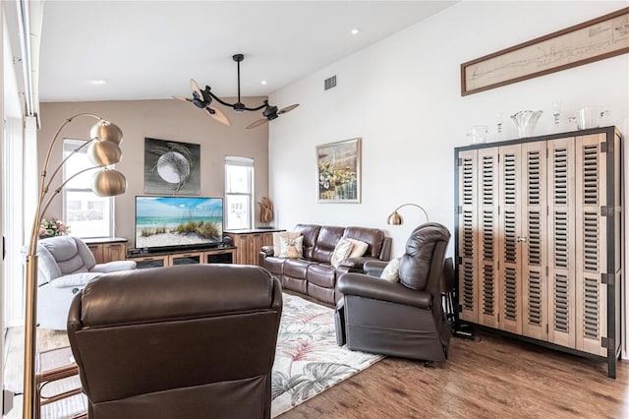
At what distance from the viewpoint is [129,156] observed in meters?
5.63

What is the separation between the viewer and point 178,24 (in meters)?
3.51

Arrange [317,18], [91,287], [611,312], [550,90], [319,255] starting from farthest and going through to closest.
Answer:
[319,255] → [317,18] → [550,90] → [611,312] → [91,287]

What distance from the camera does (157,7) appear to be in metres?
3.13

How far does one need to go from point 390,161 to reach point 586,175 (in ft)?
7.98

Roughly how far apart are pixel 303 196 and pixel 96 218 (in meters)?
3.38

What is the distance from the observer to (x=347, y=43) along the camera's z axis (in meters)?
5.00

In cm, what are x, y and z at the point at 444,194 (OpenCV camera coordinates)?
(158, -19, 424)

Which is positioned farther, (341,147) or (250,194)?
(250,194)

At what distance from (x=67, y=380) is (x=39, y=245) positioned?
5.73ft

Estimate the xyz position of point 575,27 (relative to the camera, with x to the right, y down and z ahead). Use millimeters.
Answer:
(2405, -1680, 3213)

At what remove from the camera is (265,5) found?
3584mm

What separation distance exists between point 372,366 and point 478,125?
2.84 metres

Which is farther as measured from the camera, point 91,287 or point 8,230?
point 8,230

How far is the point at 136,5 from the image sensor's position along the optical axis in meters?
3.02

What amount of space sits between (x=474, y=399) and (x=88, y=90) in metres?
5.60

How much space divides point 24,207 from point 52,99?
1.70 m

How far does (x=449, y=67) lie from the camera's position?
4.23 m

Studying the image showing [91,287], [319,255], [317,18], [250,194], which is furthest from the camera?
[250,194]

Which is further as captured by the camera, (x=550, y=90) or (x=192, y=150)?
(x=192, y=150)

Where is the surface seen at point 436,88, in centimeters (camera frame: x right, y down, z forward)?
(153, -152, 437)

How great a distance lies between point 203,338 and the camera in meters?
1.30

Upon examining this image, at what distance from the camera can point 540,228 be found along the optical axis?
3.08 m
